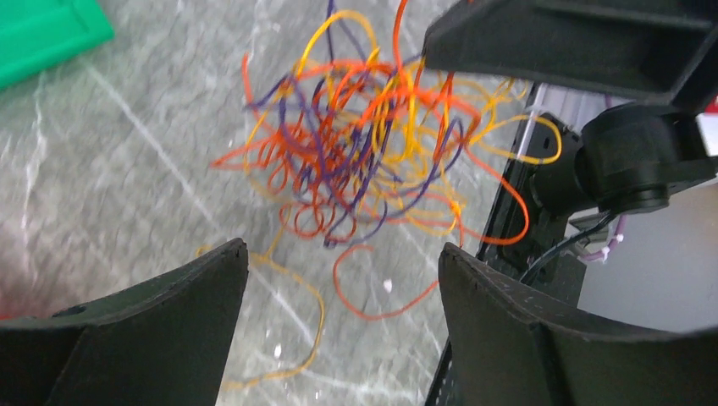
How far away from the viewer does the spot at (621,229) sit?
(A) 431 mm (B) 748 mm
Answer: A
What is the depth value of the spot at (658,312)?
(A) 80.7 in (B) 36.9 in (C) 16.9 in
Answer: C
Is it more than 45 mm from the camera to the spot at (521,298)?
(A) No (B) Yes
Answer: B
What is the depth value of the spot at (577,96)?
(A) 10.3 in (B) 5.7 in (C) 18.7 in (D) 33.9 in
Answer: C
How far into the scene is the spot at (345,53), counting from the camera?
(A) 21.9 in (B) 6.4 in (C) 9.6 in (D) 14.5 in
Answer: D
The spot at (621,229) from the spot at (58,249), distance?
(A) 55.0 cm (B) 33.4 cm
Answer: A
